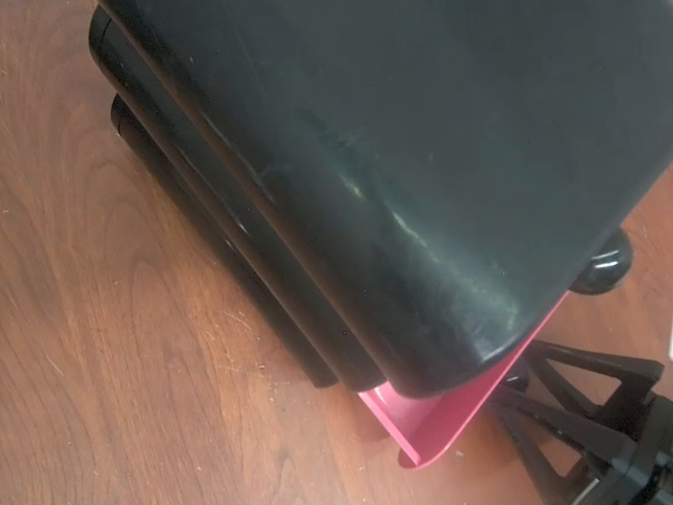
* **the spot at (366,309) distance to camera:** 144 millimeters
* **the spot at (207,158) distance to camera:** 195 millimeters
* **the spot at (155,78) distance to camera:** 192 millimeters
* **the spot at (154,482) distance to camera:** 257 millimeters
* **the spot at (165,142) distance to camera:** 211 millimeters
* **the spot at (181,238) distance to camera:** 293 millimeters
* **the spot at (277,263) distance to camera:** 199 millimeters
